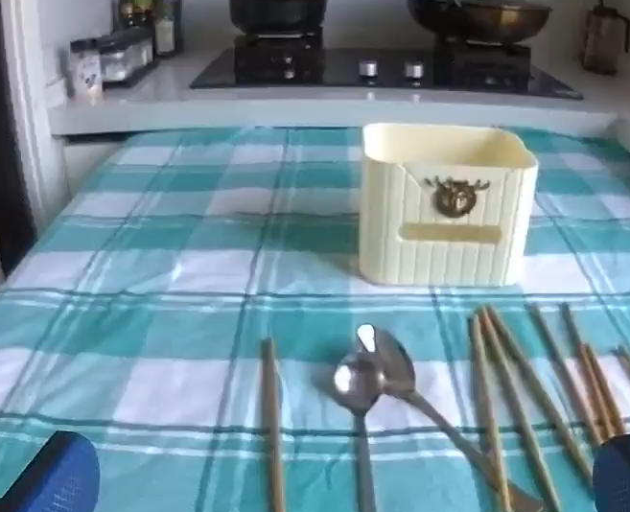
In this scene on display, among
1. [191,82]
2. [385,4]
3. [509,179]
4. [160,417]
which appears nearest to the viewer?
[160,417]

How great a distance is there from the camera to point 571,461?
1.109 ft

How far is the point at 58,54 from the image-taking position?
3.121 feet

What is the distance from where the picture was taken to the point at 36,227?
3.150 feet

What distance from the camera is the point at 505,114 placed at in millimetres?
907

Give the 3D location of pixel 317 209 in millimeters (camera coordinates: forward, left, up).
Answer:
(673, -3, 53)

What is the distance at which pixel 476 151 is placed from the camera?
57.7 cm

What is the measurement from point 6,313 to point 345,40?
3.789ft

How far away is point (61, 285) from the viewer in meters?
0.528

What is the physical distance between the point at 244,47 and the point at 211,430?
900 millimetres

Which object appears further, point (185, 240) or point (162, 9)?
point (162, 9)

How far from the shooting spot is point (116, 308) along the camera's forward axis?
49.8cm

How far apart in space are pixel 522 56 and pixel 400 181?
750 millimetres

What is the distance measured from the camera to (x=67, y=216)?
2.176ft

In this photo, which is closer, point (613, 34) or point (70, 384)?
point (70, 384)

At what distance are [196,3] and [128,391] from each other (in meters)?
1.220

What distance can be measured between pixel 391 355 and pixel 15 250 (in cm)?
83.2

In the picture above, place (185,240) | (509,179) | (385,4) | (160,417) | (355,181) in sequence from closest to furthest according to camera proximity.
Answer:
1. (160,417)
2. (509,179)
3. (185,240)
4. (355,181)
5. (385,4)

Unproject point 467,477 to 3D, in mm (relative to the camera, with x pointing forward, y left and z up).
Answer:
(334, -92, -134)

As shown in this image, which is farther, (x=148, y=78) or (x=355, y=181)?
(x=148, y=78)

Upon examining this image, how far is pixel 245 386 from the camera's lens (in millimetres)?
411

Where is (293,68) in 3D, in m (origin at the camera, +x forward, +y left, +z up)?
(1.101, 0.042, 0.360)

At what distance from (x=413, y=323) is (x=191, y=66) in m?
0.902
